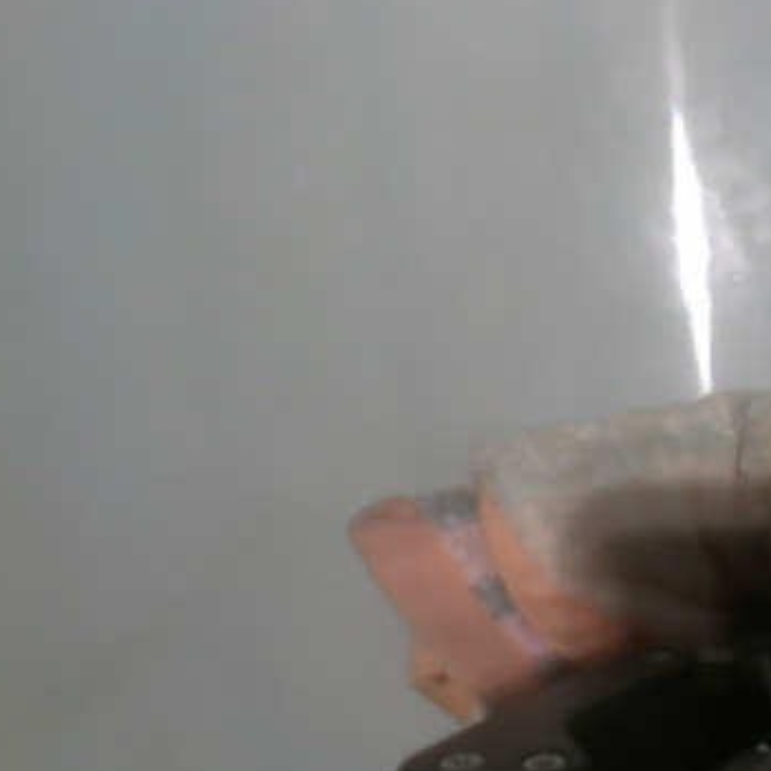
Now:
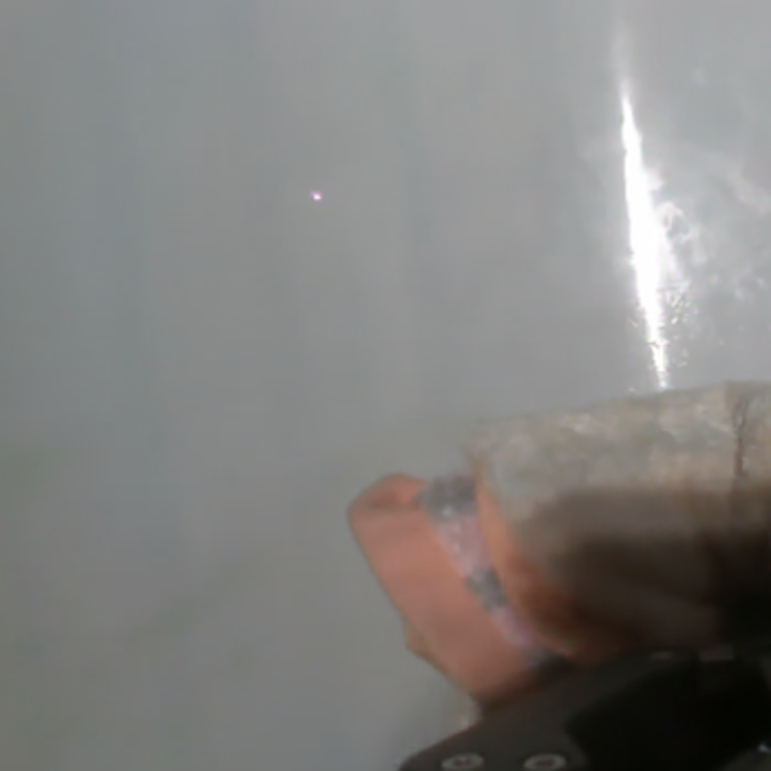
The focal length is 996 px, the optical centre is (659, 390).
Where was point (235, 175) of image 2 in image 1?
[154, 114]
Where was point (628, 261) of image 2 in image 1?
[671, 237]
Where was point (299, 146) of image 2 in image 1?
[238, 76]
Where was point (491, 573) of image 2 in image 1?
moved
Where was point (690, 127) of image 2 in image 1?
[760, 56]
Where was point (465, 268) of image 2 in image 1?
[452, 242]
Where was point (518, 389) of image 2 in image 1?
[519, 407]
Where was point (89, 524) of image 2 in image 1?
out of view
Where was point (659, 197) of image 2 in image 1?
[715, 151]
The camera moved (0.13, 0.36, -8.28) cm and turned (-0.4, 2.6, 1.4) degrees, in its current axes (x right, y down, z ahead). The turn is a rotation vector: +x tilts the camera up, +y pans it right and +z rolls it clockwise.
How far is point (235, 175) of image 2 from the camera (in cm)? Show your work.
Match in image 1: (154, 114)
Lens distortion: small
With the camera's turn undone = (154, 114) rotated by (0.4, -2.6, -1.4) degrees = (88, 113)
Shift in x = 88 − 235 = -147 px
Pixels from centre = 88 − 659 = -571 px
Depth = (focal length × move right − pixels from centre × move ahead) ÷ shift = (996 × 0.13 − (-571) × (-8.28)) ÷ (-147) = (129.48 − 4727.88) ÷ (-147) = -4598.4 ÷ (-147) = 31.3 cm
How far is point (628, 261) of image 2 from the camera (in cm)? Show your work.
Match in image 1: (671, 237)
Lens distortion: small
With the camera's turn undone = (671, 237) rotated by (0.4, -2.6, -1.4) degrees = (622, 230)
Shift in y = 230 − 261 = -31 px
Pixels from centre = 230 − 390 = -160 px
Depth = (focal length × move down − pixels from centre × move ahead) ÷ shift = (996 × 0.36 − (-160) × (-8.28)) ÷ (-31) = (358.56 − 1324.8) ÷ (-31) = -966.24 ÷ (-31) = 31.2 cm
